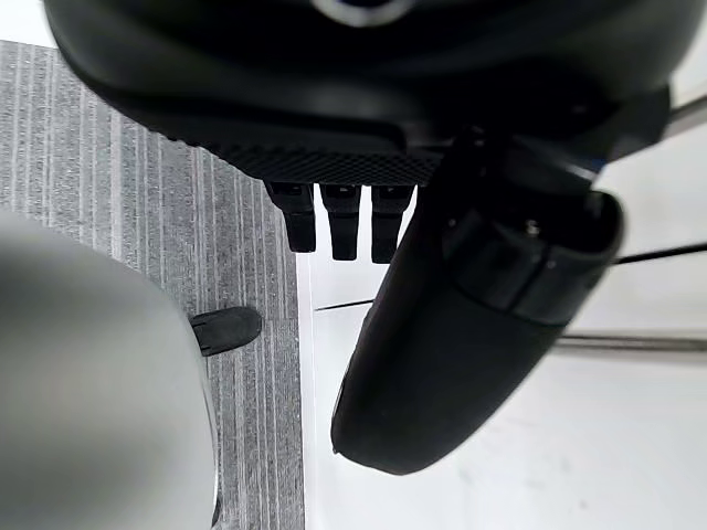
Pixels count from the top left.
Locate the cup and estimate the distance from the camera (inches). I'd need a view that shows the cup, and this one doesn't.
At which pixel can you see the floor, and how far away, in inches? column 134, row 221, 20.0 in
